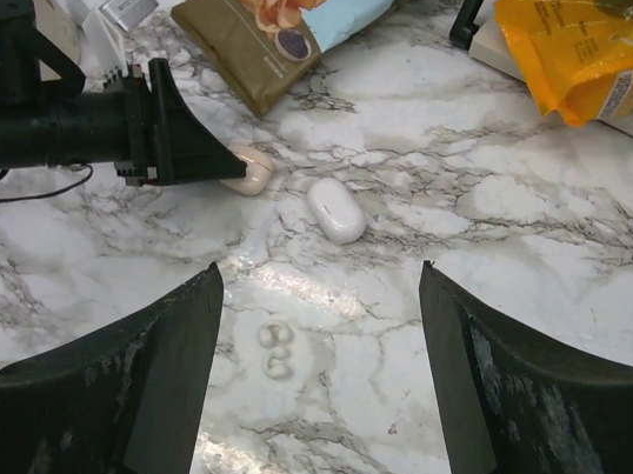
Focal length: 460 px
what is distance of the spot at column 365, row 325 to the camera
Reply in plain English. I'd estimate 40 centimetres.
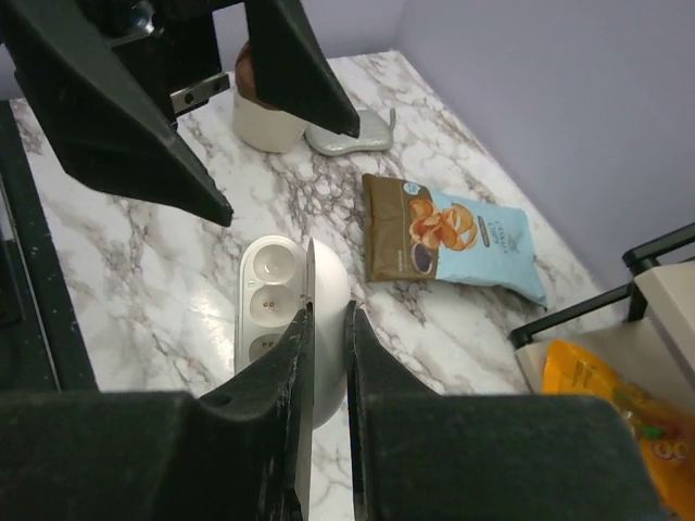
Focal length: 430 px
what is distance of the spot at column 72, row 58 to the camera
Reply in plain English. I'd estimate 15 centimetres.
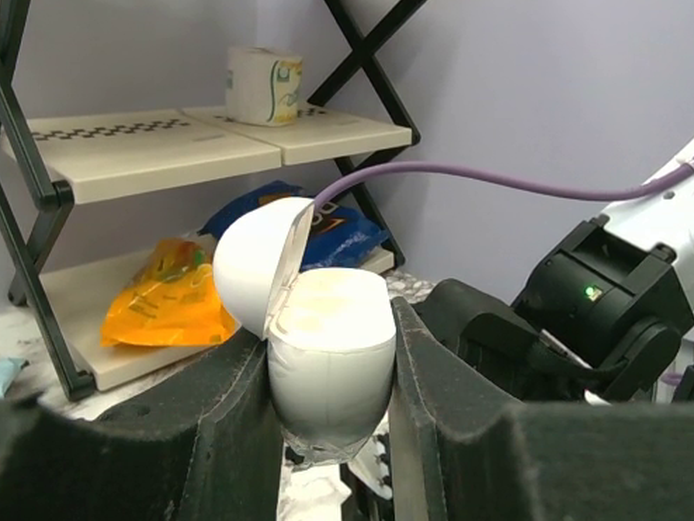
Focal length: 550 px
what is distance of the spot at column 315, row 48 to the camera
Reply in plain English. I'd estimate 89 centimetres.
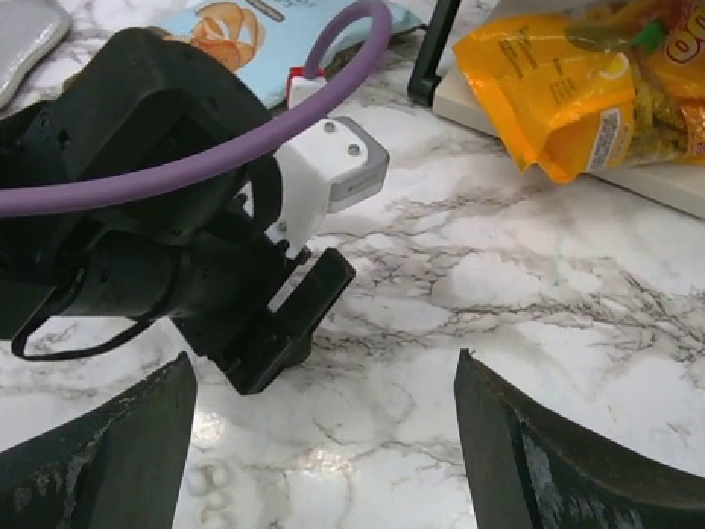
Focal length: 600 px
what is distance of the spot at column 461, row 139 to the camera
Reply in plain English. I'd estimate 51 centimetres.
